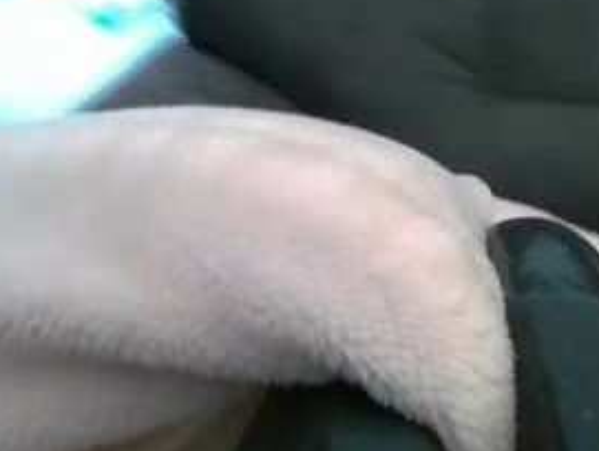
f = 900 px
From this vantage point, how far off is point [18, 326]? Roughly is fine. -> 7 centimetres
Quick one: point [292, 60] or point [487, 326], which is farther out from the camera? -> point [292, 60]
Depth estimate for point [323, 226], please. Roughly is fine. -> 6 centimetres
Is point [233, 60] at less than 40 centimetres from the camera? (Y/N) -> N
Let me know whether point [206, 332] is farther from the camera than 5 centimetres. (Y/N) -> Y
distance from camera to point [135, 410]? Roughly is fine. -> 7 centimetres
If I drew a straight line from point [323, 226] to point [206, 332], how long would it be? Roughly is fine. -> 1 centimetre
